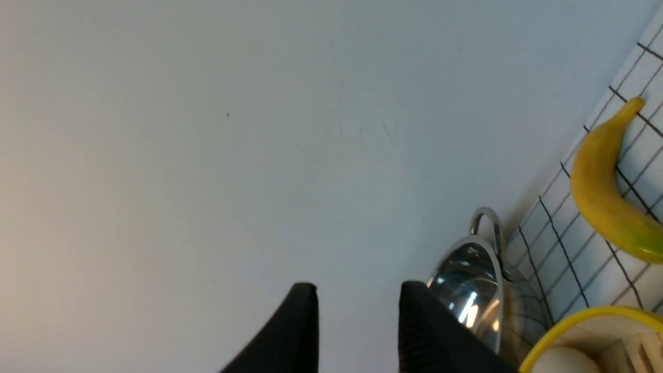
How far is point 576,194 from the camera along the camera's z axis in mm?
422

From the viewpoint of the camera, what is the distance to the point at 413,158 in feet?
1.883

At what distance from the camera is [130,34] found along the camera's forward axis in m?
0.536

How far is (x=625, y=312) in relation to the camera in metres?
0.278

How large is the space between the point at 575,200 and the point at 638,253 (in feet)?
0.298

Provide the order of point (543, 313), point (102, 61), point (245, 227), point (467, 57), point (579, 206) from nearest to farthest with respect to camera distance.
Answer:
point (579, 206)
point (543, 313)
point (467, 57)
point (102, 61)
point (245, 227)

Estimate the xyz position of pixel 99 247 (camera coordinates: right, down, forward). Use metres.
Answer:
(-0.353, 0.077, 0.687)

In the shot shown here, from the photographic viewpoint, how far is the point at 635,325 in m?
0.311

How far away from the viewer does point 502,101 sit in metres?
0.526

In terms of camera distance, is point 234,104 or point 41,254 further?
point 41,254

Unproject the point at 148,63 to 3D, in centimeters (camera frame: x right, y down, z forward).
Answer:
(-22.4, -15.3, 55.0)

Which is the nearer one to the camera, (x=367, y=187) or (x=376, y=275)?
(x=367, y=187)

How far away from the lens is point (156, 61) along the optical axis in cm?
54.9

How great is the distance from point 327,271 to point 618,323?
41.0cm

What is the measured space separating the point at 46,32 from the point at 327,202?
1.256 ft

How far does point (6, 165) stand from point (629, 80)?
29.88 inches

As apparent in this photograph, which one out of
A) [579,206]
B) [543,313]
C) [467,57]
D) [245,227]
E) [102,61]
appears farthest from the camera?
[245,227]

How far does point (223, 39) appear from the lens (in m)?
0.531

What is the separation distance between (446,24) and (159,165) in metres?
0.393

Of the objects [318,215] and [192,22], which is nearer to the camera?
[192,22]

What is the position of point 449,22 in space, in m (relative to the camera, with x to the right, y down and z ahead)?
(0.113, -0.181, 0.495)

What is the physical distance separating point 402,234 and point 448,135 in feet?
0.492

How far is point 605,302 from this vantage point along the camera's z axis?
1.280ft
